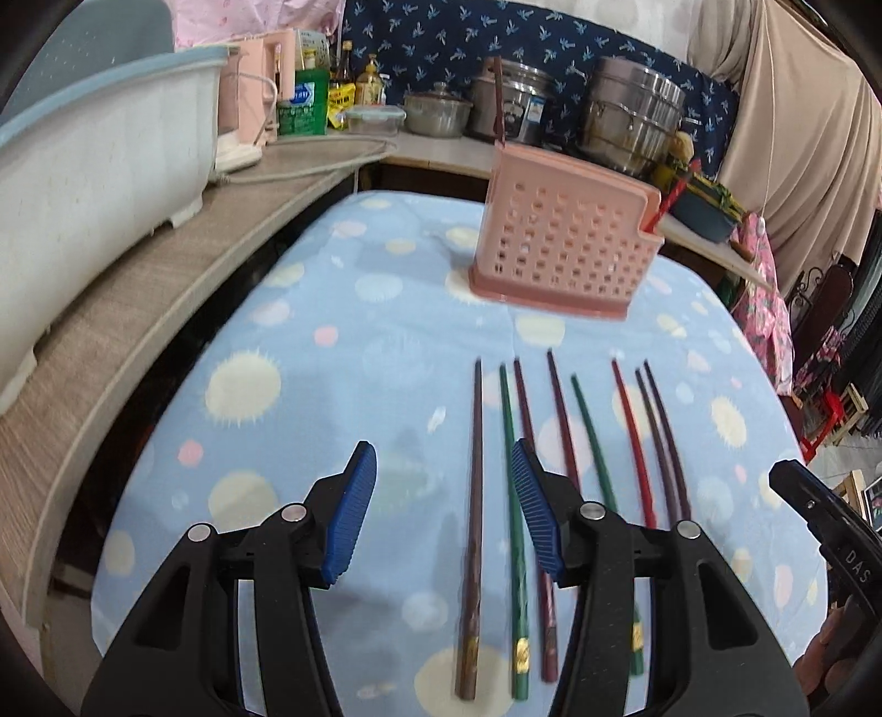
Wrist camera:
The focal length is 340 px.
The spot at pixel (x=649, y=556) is 125 mm above the tabletop.
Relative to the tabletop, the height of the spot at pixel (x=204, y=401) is 0 mm.
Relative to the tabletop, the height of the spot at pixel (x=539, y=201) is 108 mm.
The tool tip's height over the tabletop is 76 mm.
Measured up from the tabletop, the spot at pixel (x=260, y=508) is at 0 mm.
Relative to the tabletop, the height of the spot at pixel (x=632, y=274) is 57 mm.
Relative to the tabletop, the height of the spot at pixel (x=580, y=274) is 46 mm.
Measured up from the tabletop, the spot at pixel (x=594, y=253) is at 72 mm.
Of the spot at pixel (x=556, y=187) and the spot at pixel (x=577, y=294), the spot at pixel (x=556, y=187) is higher.
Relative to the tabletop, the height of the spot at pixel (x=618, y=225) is 106 mm.
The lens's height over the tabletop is 194 mm.
